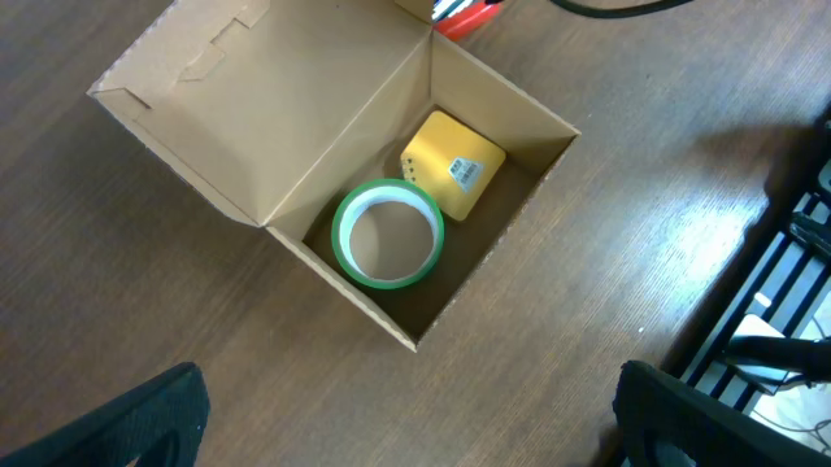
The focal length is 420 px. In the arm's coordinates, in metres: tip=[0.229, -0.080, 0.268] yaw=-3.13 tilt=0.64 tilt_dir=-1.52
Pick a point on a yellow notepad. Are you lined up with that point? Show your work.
Yellow notepad: pixel (451, 160)
Going straight down, the gripper lands at: (423, 331)
Gap right in the picture ≈ 0.024 m
Gap up in the picture ≈ 0.151 m
Picture right, in the arm's axes = (cos(yaw), sin(yaw)) = (cos(-3.13), sin(-3.13)) = (-1.000, -0.012)
Picture up, in the arm's axes = (-sin(yaw), cos(yaw)) = (0.012, -1.000)
Move = gap right · picture right + gap up · picture up = 0.024 · (-1.000, -0.012) + 0.151 · (0.012, -1.000) = (-0.022, -0.151) m
New position = tip + move = (0.229, -0.080) + (-0.022, -0.151) = (0.207, -0.231) m
Length of the move = √((-0.022)² + (-0.151)²) = 0.153 m
Lined up (within 0.02 m)? 0.153 ≥ 0.02, so no
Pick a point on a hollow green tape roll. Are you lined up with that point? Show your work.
Hollow green tape roll: pixel (384, 190)
Going straight down, the gripper lands at: (423, 331)
Gap right in the picture ≈ -0.032 m
Gap up in the picture ≈ 0.112 m
Picture right, in the arm's axes = (cos(yaw), sin(yaw)) = (cos(-3.13), sin(-3.13)) = (-1.000, -0.012)
Picture up, in the arm's axes = (-sin(yaw), cos(yaw)) = (0.012, -1.000)
Move = gap right · picture right + gap up · picture up = -0.032 · (-1.000, -0.012) + 0.112 · (0.012, -1.000) = (0.033, -0.112) m
New position = tip + move = (0.229, -0.080) + (0.033, -0.112) = (0.262, -0.192) m
Length of the move = √(0.033² + (-0.112)²) = 0.117 m
Lined up (within 0.02 m)? 0.117 ≥ 0.02, so no
